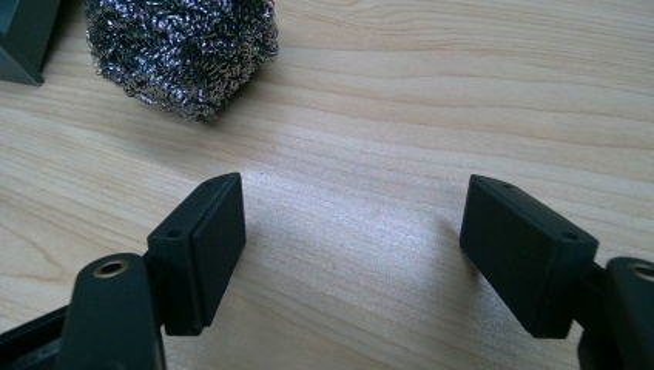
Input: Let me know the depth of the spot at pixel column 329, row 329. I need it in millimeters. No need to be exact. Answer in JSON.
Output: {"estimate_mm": 92}
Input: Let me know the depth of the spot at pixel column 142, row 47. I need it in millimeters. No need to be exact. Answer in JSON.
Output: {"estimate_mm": 97}
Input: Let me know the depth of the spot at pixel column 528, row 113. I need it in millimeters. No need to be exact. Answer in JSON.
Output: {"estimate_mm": 130}
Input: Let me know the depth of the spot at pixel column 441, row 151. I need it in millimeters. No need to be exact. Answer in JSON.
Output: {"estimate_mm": 121}
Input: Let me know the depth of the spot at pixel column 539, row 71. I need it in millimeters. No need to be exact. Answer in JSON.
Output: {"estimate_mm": 141}
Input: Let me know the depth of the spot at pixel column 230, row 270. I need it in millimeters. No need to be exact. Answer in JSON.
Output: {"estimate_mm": 80}
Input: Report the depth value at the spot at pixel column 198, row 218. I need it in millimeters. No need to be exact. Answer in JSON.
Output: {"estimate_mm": 67}
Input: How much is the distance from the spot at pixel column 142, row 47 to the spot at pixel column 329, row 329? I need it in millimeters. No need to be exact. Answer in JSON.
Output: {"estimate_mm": 96}
